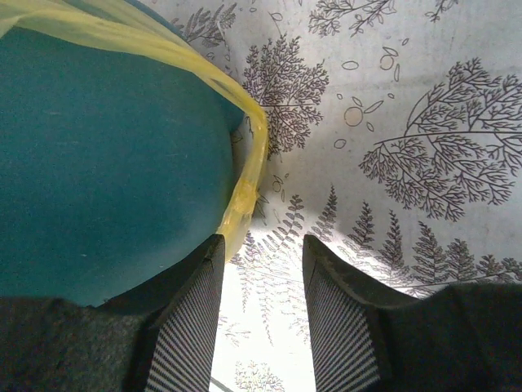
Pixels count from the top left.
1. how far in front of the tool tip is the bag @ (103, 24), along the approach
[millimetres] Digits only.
31
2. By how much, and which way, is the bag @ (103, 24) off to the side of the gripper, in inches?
left by 2.1
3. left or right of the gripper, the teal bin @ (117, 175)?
left
